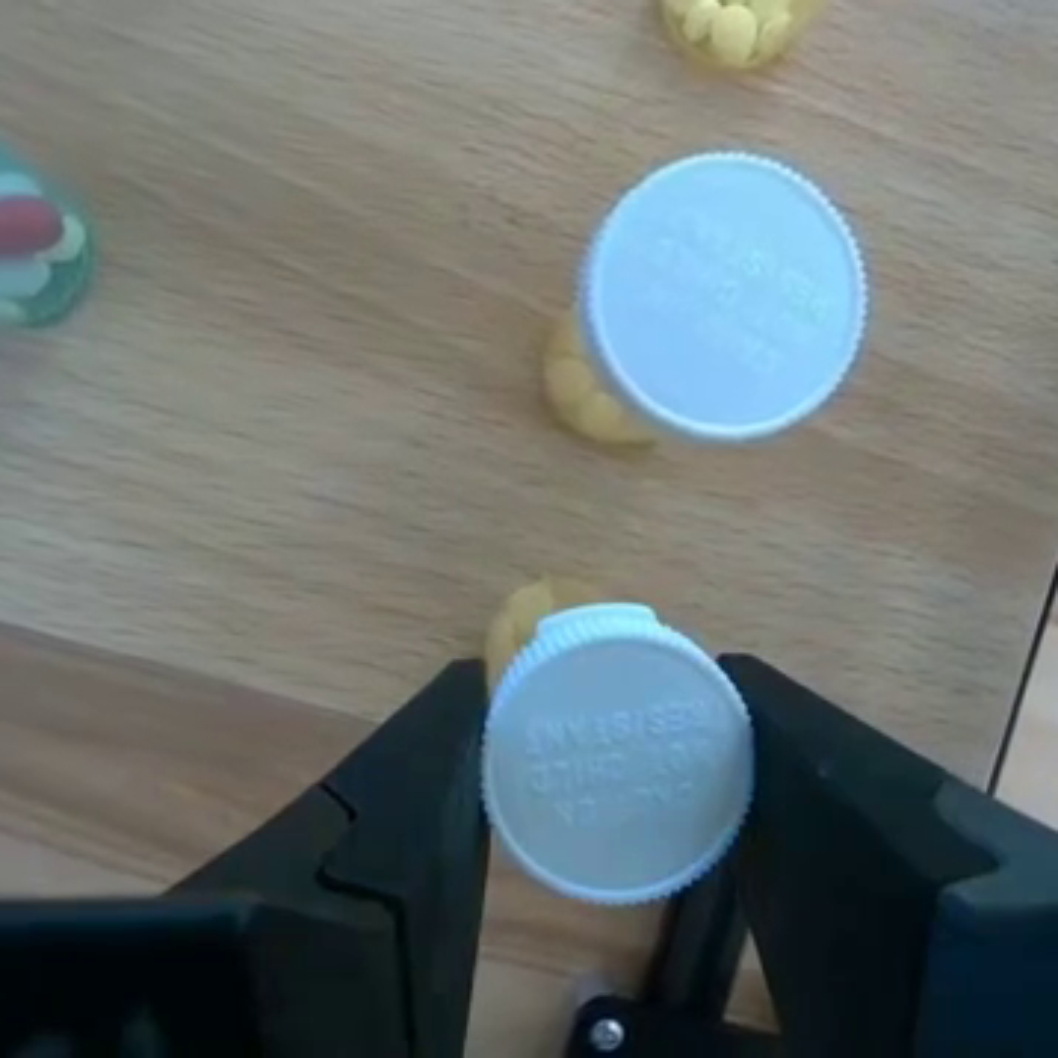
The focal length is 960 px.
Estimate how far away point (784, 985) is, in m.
0.083
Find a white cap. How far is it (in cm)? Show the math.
Location: (722, 270)
Edge pixels: (623, 398), (824, 198)
Size in pixels = sqrt((824 - 623)**2 + (398 - 198)**2) = 284 px
Actual size ~ 2.6 cm
Distance from the camera = focal length * actual size / size in pixels = 960 * 2.6 / 284 = 8.8 cm
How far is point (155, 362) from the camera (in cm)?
14.2
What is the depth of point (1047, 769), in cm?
31.4
